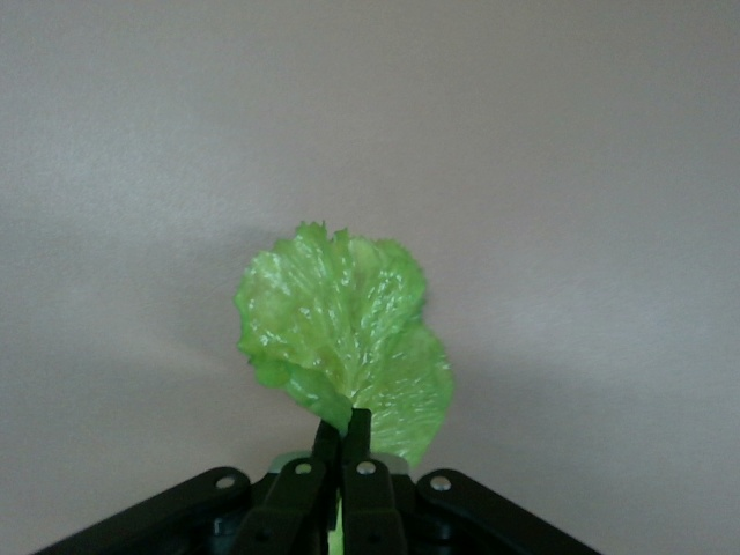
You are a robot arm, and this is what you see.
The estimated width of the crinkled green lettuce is 6.6 cm.
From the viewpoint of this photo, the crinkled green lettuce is 15.2 cm away.
